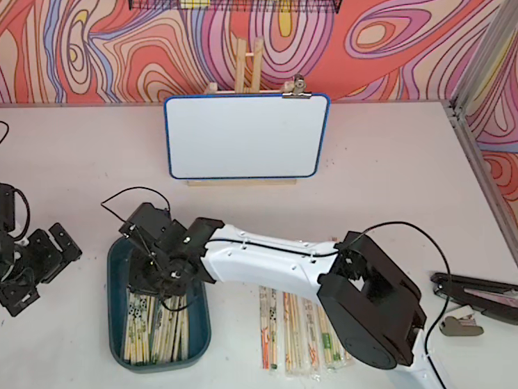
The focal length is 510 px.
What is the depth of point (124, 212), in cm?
74.8
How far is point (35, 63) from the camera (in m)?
1.18
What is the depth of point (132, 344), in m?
0.85
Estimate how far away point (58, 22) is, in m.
1.10
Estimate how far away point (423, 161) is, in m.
1.13
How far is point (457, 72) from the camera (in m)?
1.20
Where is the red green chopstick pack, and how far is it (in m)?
(293, 311), 0.902 m
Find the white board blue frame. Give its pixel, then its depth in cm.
(229, 136), 96.4 cm
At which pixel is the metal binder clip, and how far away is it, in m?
(294, 89), 0.883 m
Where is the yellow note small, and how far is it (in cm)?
(188, 1), 84.4 cm
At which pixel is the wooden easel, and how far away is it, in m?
(240, 90), 0.916 m
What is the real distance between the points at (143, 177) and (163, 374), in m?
0.40
